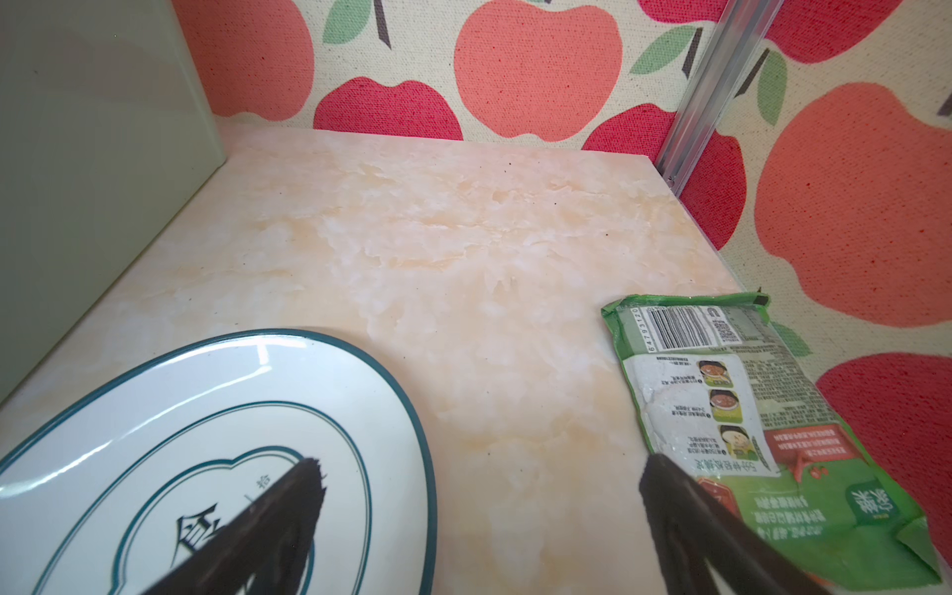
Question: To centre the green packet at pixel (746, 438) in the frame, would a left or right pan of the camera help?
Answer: Right.

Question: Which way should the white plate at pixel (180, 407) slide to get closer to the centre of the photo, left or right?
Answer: Right.

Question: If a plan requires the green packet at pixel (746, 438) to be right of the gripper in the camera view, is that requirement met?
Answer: Yes.

